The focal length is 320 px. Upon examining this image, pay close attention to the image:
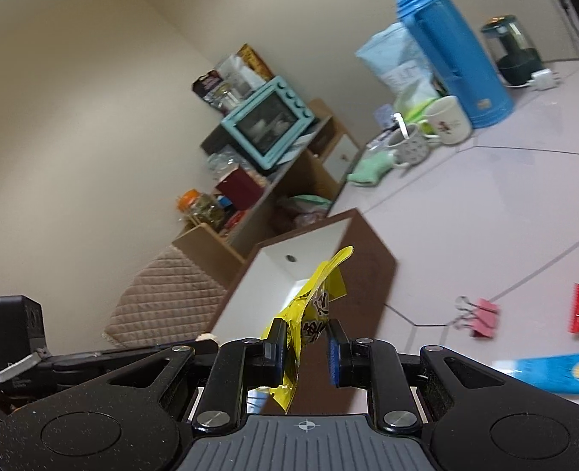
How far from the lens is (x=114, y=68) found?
4.050ft

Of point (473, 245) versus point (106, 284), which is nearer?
point (473, 245)

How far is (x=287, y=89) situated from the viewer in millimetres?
1432

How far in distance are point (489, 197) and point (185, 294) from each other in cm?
99.9

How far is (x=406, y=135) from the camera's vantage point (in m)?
0.66

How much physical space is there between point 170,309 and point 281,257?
641mm

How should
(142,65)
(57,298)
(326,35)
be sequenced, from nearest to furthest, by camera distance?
(57,298)
(326,35)
(142,65)

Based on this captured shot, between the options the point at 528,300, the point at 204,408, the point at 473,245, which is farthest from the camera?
the point at 473,245

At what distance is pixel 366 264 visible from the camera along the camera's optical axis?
415mm

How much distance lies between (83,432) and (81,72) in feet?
5.45

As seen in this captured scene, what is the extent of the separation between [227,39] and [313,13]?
0.51m

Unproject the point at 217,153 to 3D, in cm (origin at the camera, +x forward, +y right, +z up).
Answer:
(130.3, -31.0, 34.8)

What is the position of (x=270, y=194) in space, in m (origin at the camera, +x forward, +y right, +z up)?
(1.590, -0.095, 0.204)

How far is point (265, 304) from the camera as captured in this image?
0.59 m

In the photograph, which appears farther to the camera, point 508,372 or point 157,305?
point 157,305

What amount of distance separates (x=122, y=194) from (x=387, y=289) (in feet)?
3.82

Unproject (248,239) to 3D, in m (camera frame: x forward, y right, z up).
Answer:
(1.524, -0.197, -0.017)

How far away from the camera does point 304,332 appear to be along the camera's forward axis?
127mm

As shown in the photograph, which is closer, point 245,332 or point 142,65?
point 245,332

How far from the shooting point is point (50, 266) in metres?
0.97

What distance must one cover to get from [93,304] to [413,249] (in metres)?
1.15

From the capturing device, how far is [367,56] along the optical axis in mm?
758

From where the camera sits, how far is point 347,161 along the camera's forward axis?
1500mm
